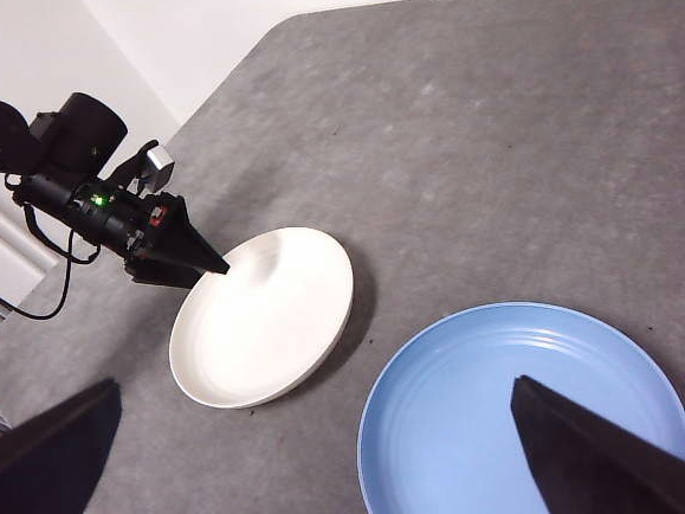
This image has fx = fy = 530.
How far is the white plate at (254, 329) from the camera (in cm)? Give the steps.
Actual size ~ 19.3 cm
Edge pixels: (187, 394), (337, 243)
Size in the image = sqrt((337 - 187)**2 + (394 - 243)**2) = 213 px
Depth = focal length * actual size / size in the image = 530 * 19.3 / 213 = 48.0 cm
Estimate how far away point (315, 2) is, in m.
0.902
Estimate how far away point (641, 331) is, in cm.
36.1
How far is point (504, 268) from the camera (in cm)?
43.6
